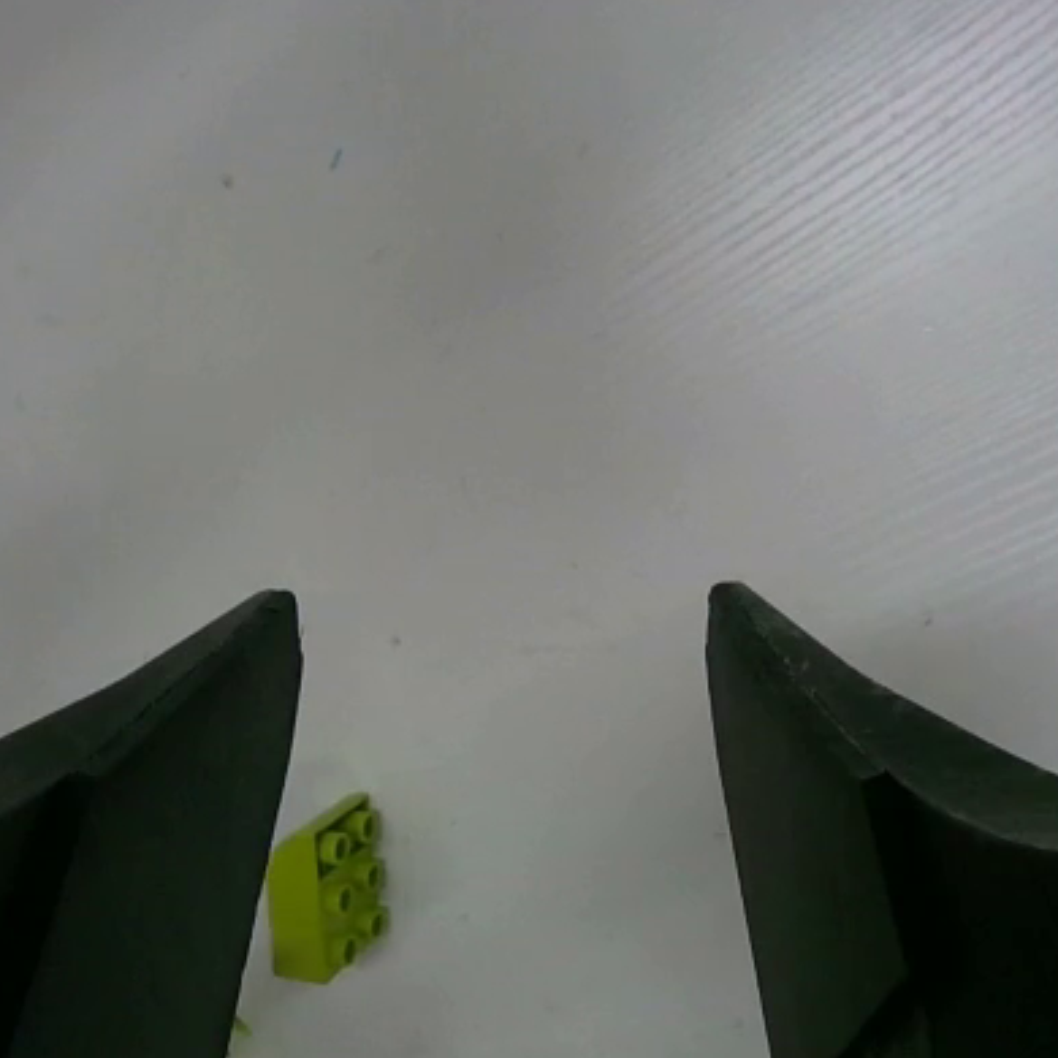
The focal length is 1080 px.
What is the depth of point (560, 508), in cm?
30.6
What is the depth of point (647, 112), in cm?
28.6
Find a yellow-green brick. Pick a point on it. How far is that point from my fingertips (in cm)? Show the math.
Where the fingertips would meet: pixel (502, 607), depth ~ 14.9 cm
Yellow-green brick: pixel (326, 869), depth ~ 31.9 cm
Forward = object depth - fingertip depth = 31.9 - 14.9 = 17.0 cm
Right of the fingertips ~ -5.8 cm
Down from the fingertips ~ 10.0 cm
Distance = sqrt(forward**2 + right**2 + down**2) = sqrt(17.0**2 + (-5.8)**2 + 10.0**2) = 20.6 cm
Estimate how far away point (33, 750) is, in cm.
9.0
